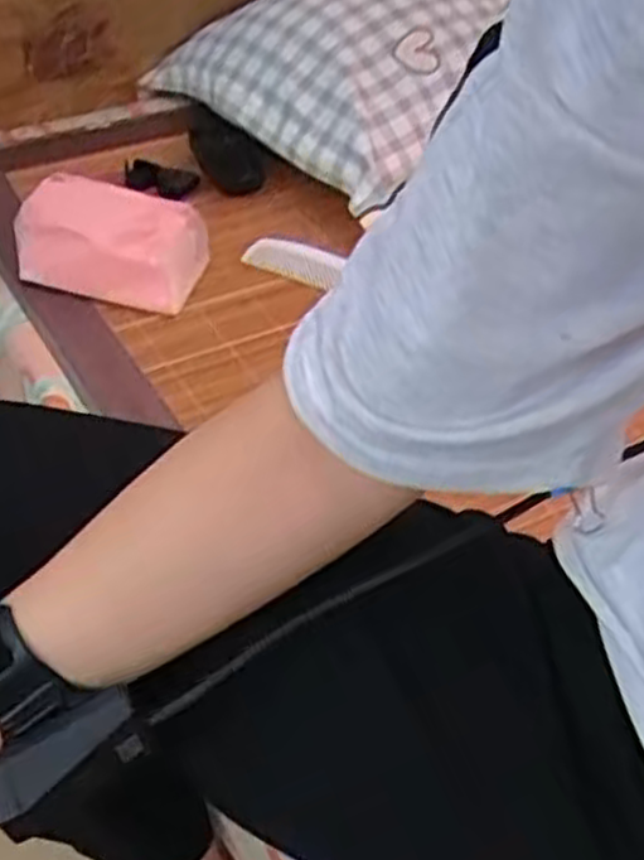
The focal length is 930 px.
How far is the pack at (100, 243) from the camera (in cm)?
78.1
